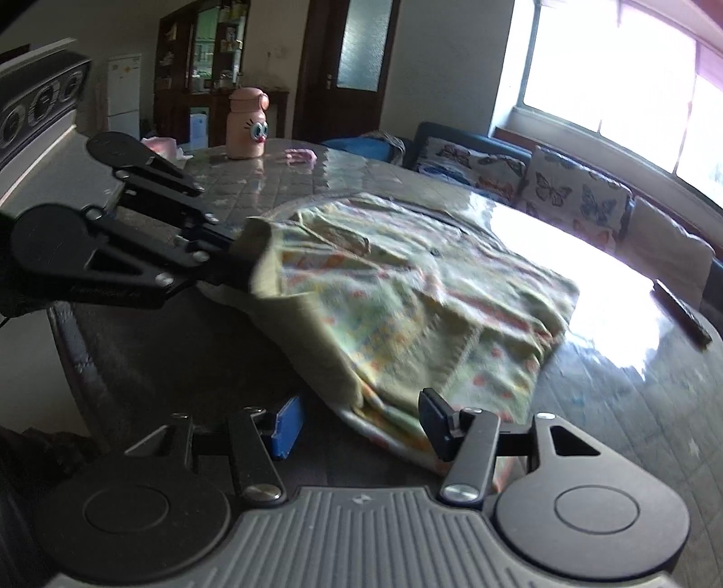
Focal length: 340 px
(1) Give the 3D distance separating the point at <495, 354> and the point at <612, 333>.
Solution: 7.7 inches
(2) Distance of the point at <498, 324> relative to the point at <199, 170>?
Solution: 22.1 inches
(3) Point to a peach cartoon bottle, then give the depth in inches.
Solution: <246, 125>, 22.4 inches
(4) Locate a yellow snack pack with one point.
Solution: The camera can't see the yellow snack pack from here.
